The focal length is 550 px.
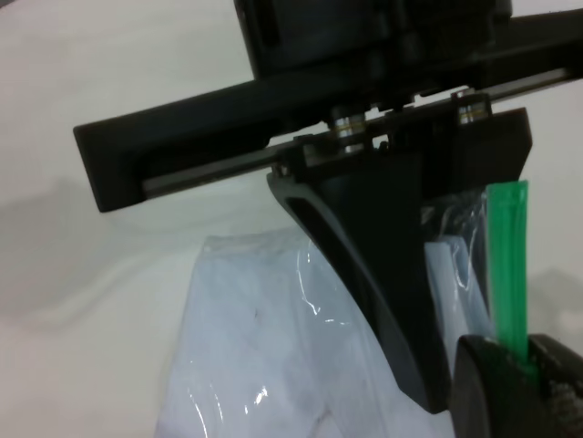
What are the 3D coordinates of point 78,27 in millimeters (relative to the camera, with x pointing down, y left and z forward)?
(-210, 222, 599)

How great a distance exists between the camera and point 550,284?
11.36 inches

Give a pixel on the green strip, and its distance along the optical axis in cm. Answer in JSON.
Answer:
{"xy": [508, 265], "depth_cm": 11.4}

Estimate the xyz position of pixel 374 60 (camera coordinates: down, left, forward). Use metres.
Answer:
(-0.034, -0.018, 0.116)

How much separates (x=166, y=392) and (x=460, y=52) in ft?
0.875

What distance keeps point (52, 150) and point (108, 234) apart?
0.130 metres

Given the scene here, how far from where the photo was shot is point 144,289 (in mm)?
369

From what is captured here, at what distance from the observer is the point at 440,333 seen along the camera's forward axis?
0.135m

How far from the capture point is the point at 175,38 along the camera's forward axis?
20.84 inches

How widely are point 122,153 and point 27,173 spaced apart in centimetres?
41.0

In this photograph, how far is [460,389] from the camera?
0.376 ft

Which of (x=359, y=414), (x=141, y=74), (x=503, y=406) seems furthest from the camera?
(x=141, y=74)

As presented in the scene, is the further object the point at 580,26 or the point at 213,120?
the point at 580,26

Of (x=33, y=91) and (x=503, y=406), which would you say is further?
(x=33, y=91)

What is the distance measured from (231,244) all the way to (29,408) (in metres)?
0.159

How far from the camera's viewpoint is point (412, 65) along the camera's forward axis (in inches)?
4.44

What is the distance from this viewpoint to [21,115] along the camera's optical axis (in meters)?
0.534

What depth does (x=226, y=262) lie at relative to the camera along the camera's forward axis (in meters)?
0.359
